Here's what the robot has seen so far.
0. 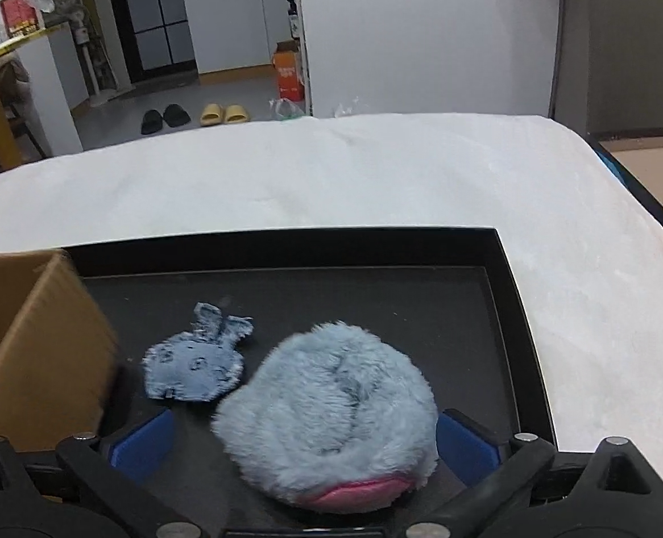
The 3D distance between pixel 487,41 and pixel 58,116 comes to 179.1 cm.
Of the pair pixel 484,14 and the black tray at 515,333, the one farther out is pixel 484,14.
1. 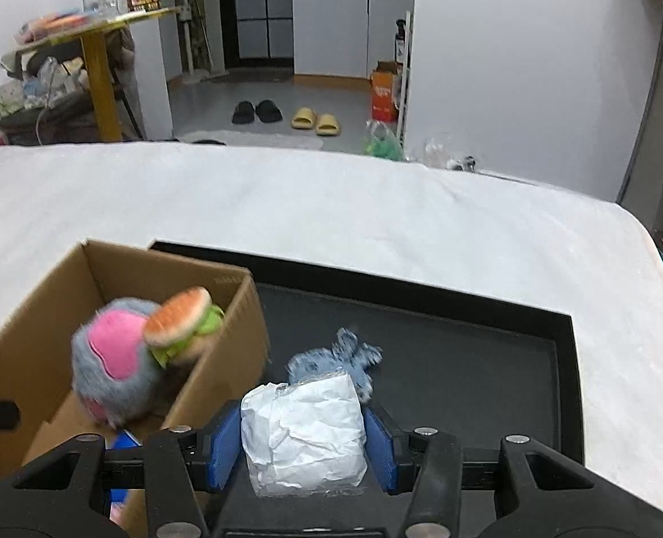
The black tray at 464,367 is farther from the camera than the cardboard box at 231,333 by 9.1 cm.
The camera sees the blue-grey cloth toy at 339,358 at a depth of 32.5 cm.
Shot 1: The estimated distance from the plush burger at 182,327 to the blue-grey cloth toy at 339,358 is 14.2 cm.
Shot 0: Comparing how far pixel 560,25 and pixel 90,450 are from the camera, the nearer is pixel 90,450.
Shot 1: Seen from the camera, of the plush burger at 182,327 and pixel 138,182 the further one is pixel 138,182.
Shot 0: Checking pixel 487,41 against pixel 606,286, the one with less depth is pixel 606,286.
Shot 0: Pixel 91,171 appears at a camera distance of 54.4 cm.
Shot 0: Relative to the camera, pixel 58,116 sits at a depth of 153.5 cm.
